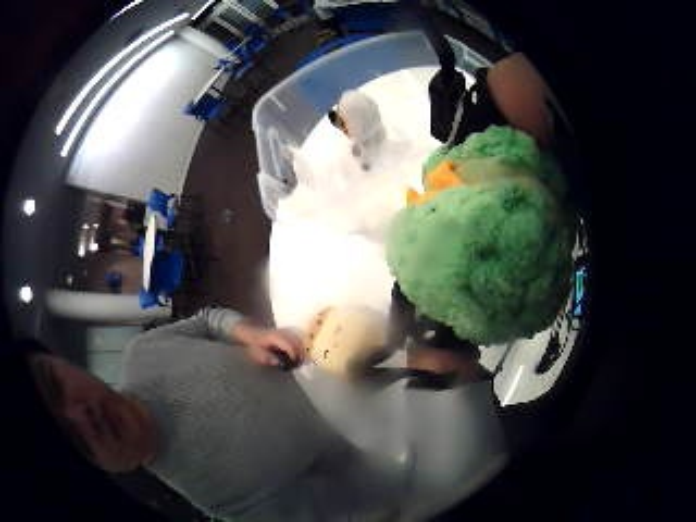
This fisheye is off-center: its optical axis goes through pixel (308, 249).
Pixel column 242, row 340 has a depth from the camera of 38.6 cm.
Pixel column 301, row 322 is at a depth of 34.3 cm.
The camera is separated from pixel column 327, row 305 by 31.8 cm.
